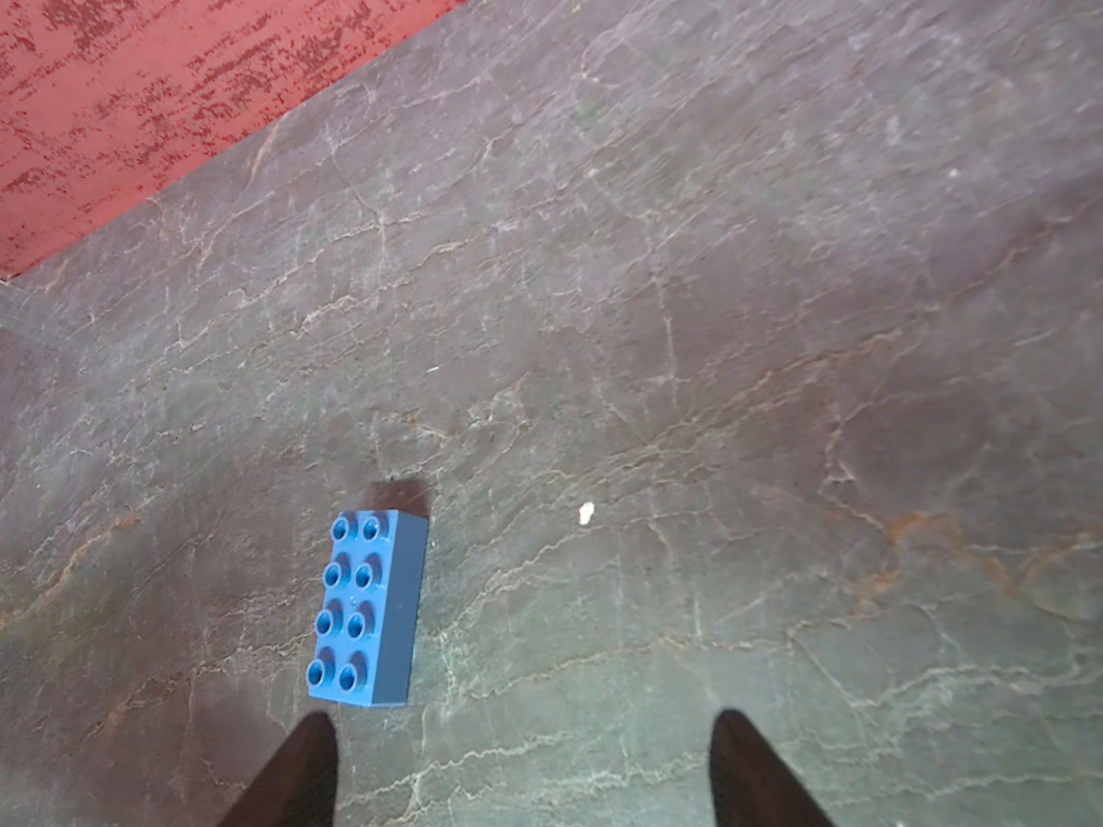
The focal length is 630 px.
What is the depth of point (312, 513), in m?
0.288
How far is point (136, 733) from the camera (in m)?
0.302
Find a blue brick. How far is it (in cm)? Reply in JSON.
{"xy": [356, 672], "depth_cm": 21.8}
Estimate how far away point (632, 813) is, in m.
0.179
